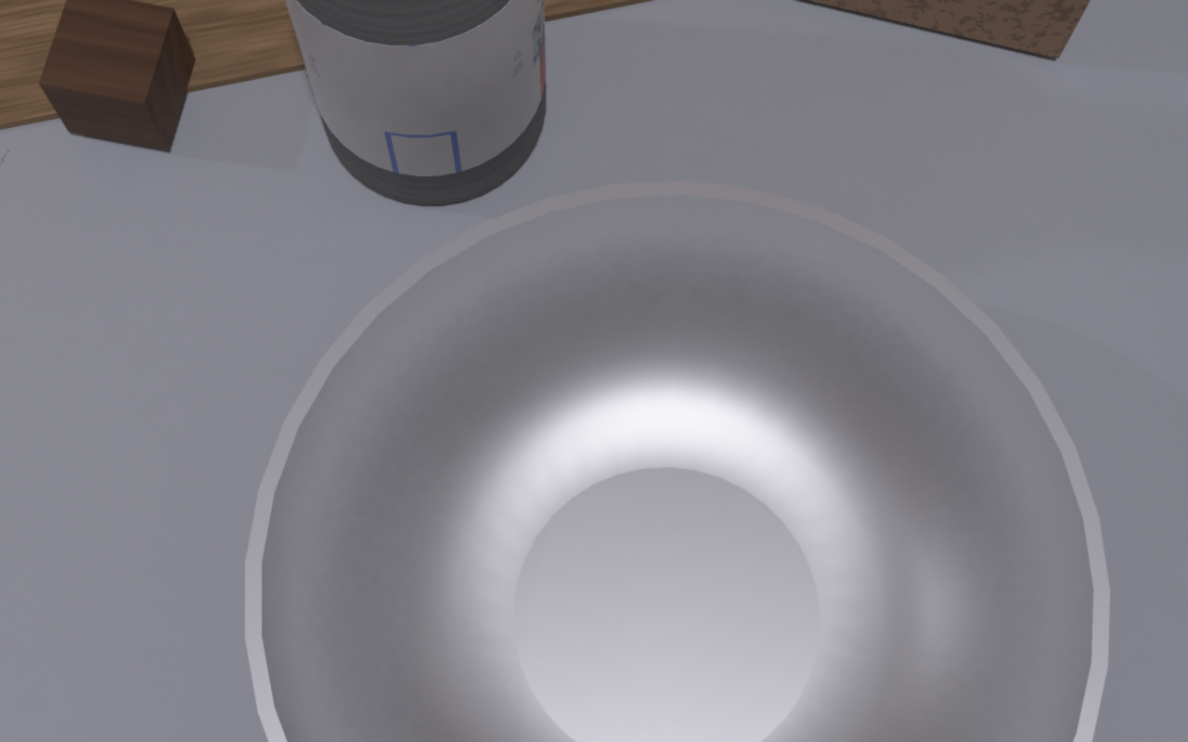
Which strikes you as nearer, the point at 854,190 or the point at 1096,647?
the point at 1096,647

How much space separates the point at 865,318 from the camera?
35.4 centimetres

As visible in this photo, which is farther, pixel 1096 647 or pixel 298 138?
pixel 298 138

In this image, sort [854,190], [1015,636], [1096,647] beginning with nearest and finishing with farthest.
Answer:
[1096,647] → [1015,636] → [854,190]

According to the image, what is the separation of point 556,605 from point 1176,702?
12.7 centimetres

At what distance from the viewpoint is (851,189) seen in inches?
15.37

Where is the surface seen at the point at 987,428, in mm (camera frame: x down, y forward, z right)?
(11, 345, 77)

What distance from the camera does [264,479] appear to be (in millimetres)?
323

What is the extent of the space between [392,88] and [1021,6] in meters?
0.143

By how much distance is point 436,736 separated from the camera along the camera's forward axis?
0.342 meters

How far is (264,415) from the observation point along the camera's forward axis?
372mm

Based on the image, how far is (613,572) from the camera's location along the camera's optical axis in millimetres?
358

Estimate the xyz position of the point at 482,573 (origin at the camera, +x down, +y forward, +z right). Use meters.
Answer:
(0.041, 0.358, -0.023)

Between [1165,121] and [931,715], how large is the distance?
0.149 meters

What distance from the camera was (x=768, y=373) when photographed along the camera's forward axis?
1.199 ft

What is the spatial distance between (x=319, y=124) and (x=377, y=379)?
78mm

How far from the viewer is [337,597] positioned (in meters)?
0.340
